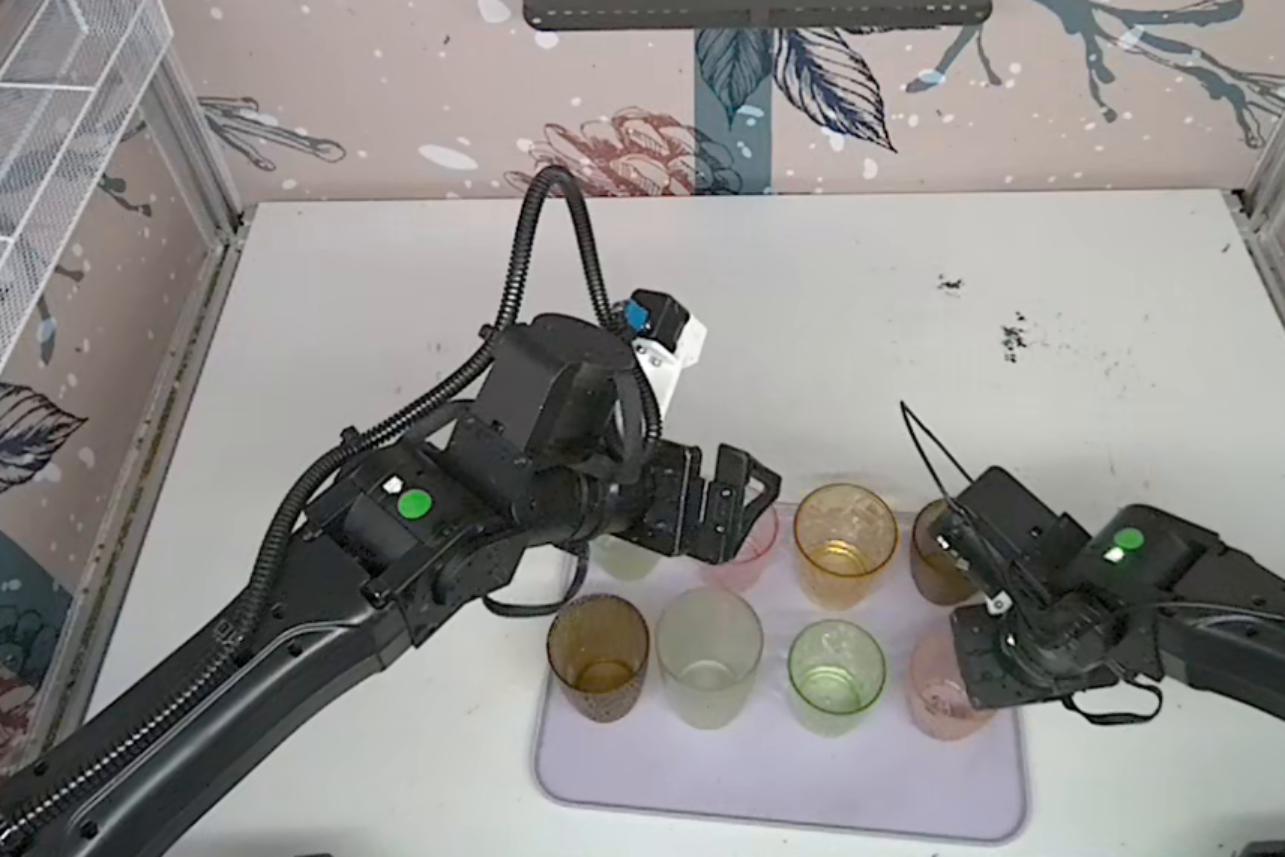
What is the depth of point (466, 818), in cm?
83.6
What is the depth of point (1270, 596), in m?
0.542
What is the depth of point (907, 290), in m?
1.158
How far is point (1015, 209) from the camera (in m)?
1.241
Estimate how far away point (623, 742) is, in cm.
85.4
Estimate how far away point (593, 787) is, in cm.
83.4
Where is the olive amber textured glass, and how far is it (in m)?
(599, 650), 0.854 m
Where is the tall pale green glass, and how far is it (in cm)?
(707, 638), 81.6 cm
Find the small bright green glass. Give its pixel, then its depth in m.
(836, 668), 0.874 m
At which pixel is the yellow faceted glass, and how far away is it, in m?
(839, 539), 0.941 m
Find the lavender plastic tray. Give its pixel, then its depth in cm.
(770, 691), 87.8 cm
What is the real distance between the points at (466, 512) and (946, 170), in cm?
86.9
